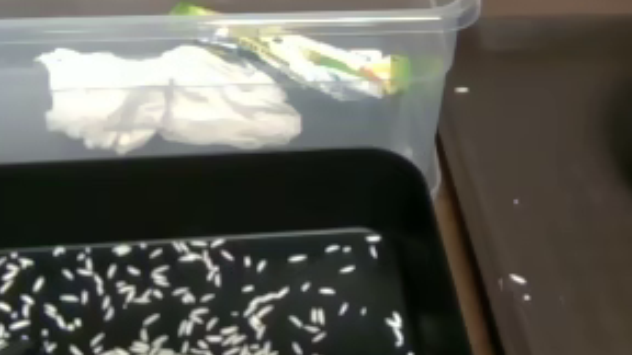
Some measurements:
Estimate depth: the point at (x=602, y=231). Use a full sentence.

The point at (x=602, y=231) has a depth from the camera of 0.319 m.

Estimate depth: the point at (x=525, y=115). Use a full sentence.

The point at (x=525, y=115) has a depth from the camera of 0.382 m.

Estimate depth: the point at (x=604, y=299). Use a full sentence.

The point at (x=604, y=299) has a depth from the camera of 0.291 m.

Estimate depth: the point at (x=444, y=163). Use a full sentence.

The point at (x=444, y=163) has a depth from the camera of 0.357 m.

